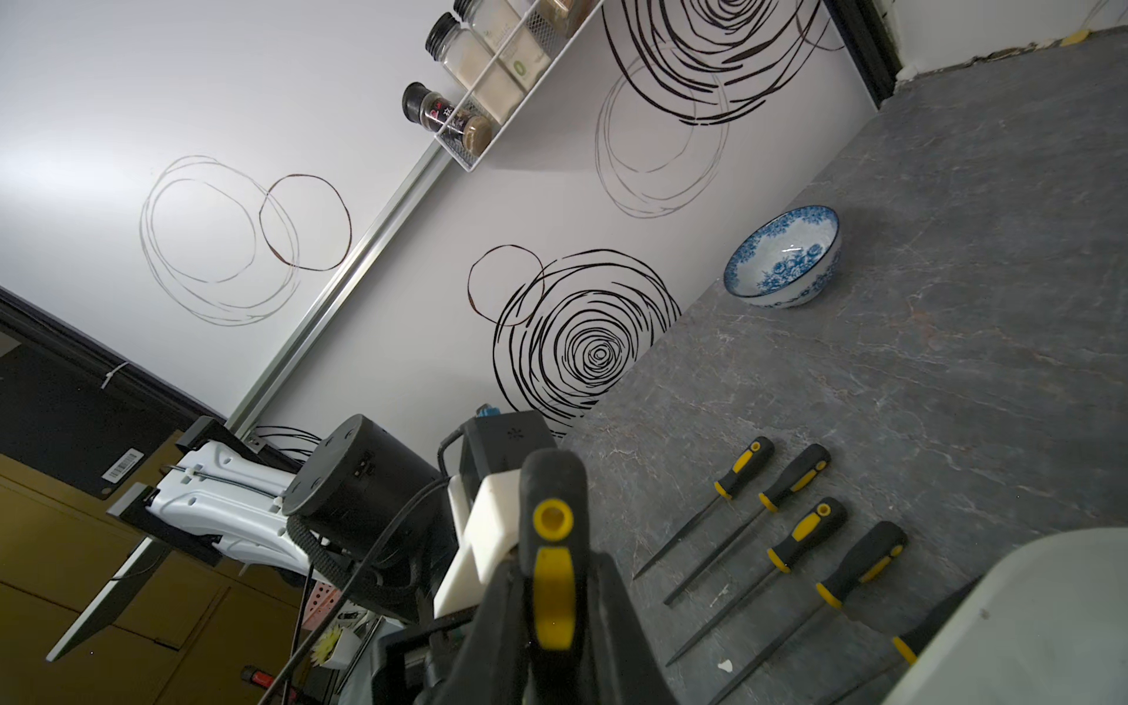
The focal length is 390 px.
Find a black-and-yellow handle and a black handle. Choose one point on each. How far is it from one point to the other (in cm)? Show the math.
Black-and-yellow handle: at (879, 547), depth ≈ 24.1 cm
Black handle: at (812, 461), depth ≈ 30.2 cm
Offset in the image plane ≈ 3.3 cm
Depth offset = 30.2 − 24.1 = 6.1 cm
Distance = √(offset in the image plane² + depth offset²) = √(3.3² + 6.1²) = 6.9 cm
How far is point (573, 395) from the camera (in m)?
0.68
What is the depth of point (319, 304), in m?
0.56
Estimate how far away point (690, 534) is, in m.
0.36
